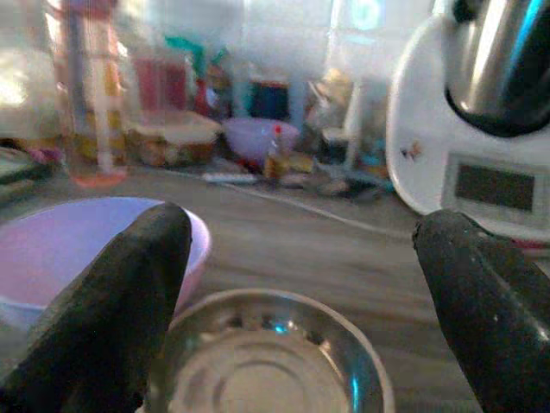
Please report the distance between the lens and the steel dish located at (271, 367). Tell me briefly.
Estimated at 21.8 cm.
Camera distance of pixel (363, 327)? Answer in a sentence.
Pixel (363, 327) sits about 26.7 cm away.
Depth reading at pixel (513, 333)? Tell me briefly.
6.1 cm or so.
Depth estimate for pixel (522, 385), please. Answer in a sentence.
That's 6.0 cm.
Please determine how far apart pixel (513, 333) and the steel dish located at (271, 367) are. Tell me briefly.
Somewhere around 18.0 cm.
